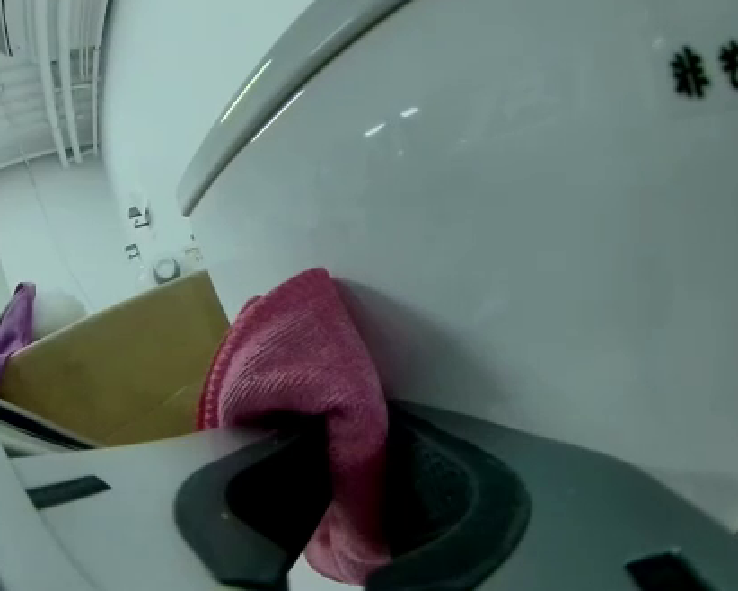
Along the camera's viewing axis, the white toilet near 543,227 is 2.2 inches out.
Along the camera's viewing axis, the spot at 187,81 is 19.1 inches out.
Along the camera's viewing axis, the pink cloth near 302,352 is 3.5 inches out.
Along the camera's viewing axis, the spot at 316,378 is 3.3 inches out.
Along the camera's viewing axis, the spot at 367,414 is 3.3 inches out.
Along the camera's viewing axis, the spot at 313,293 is 3.9 inches out.
